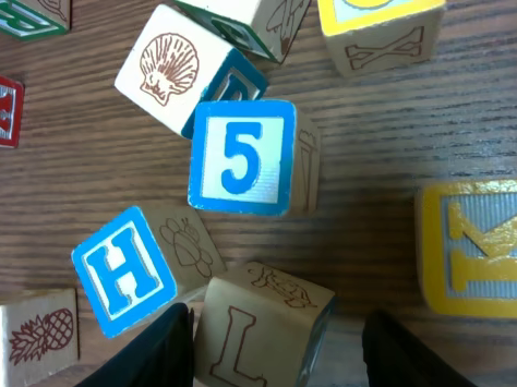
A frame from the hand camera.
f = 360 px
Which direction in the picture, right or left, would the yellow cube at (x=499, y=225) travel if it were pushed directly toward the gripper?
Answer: left
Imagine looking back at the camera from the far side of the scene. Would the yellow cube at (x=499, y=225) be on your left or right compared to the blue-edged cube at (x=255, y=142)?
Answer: left
